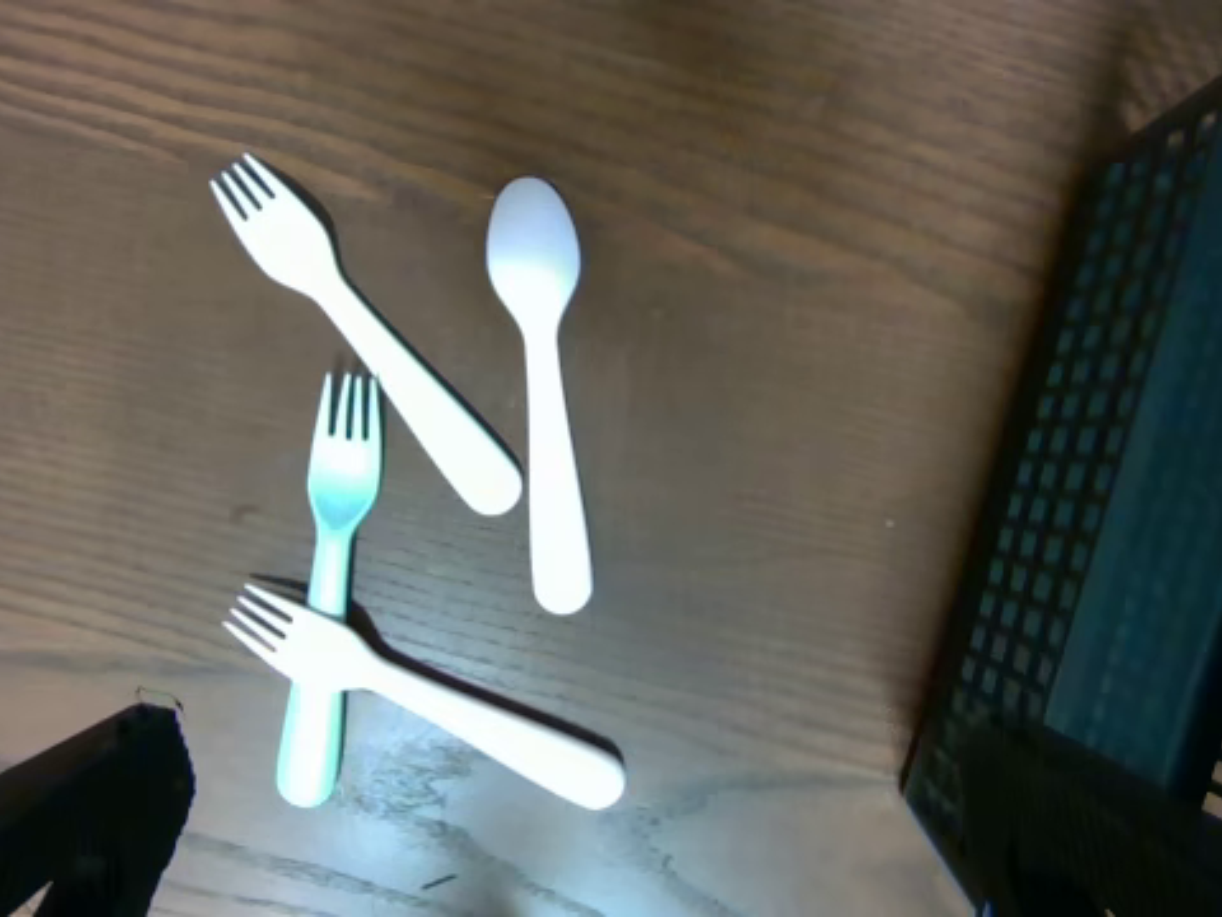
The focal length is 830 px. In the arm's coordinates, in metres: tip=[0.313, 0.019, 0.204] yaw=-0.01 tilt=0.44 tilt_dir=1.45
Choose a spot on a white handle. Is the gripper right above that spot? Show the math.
White handle: at (568, 765)
Going straight down, the gripper lands at: (526, 542)
Error right in the image ≈ 0.017 m
Error up in the image ≈ -0.084 m
Image right, in the arm's axes = (cos(yaw), sin(yaw)) = (cos(-0.01), sin(-0.01)) = (1.000, -0.010)
Image up, in the arm's axes = (-sin(yaw), cos(yaw)) = (0.010, 1.000)
Move = error right × image right + error up × image up = 0.017 × (1.000, -0.010) + (-0.084) × (0.010, 1.000) = (0.016, -0.084) m
New position = tip + move = (0.313, 0.019) + (0.016, -0.084) = (0.329, -0.065) m
Distance to move = √(0.016² + (-0.084)²) = 0.086 m
Lined up (within 0.02 m)? 0.086 ≥ 0.02, so no
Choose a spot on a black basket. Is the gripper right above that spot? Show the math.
Black basket: at (1157, 632)
Going straight down, the gripper lands at: (526, 542)
Error right in the image ≈ 0.244 m
Error up in the image ≈ -0.033 m
Image right, in the arm's axes = (cos(yaw), sin(yaw)) = (cos(-0.01), sin(-0.01)) = (1.000, -0.010)
Image up, in the arm's axes = (-sin(yaw), cos(yaw)) = (0.010, 1.000)
Move = error right × image right + error up × image up = 0.244 × (1.000, -0.010) + (-0.033) × (0.010, 1.000) = (0.244, -0.035) m
New position = tip + move = (0.313, 0.019) + (0.244, -0.035) = (0.557, -0.016) m
Distance to move = √(0.244² + (-0.035)²) = 0.246 m
Lined up (within 0.02 m)? 0.246 ≥ 0.02, so no
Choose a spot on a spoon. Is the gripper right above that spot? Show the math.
Spoon: at (535, 263)
Going straight down, the gripper lands at: (526, 542)
Error right in the image ≈ 0.002 m
Error up in the image ≈ 0.102 m
Image right, in the arm's axes = (cos(yaw), sin(yaw)) = (cos(-0.01), sin(-0.01)) = (1.000, -0.010)
Image up, in the arm's axes = (-sin(yaw), cos(yaw)) = (0.010, 1.000)
Move = error right × image right + error up × image up = 0.002 × (1.000, -0.010) + 0.102 × (0.010, 1.000) = (0.003, 0.102) m
New position = tip + move = (0.313, 0.019) + (0.003, 0.102) = (0.316, 0.121) m
Distance to move = √(0.003² + 0.102²) = 0.102 m
Lined up (within 0.02 m)? 0.102 ≥ 0.02, so no
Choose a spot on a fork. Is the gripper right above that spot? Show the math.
Fork: at (281, 230)
Going straight down, the gripper lands at: (526, 542)
Error right in the image ≈ -0.090 m
Error up in the image ≈ 0.112 m
Image right, in the arm's axes = (cos(yaw), sin(yaw)) = (cos(-0.01), sin(-0.01)) = (1.000, -0.010)
Image up, in the arm's axes = (-sin(yaw), cos(yaw)) = (0.010, 1.000)
Move = error right × image right + error up × image up = -0.090 × (1.000, -0.010) + 0.112 × (0.010, 1.000) = (-0.089, 0.113) m
New position = tip + move = (0.313, 0.019) + (-0.089, 0.113) = (0.224, 0.132) m
Distance to move = √((-0.089)² + 0.113²) = 0.144 m
Lined up (within 0.02 m)? 0.144 ≥ 0.02, so no
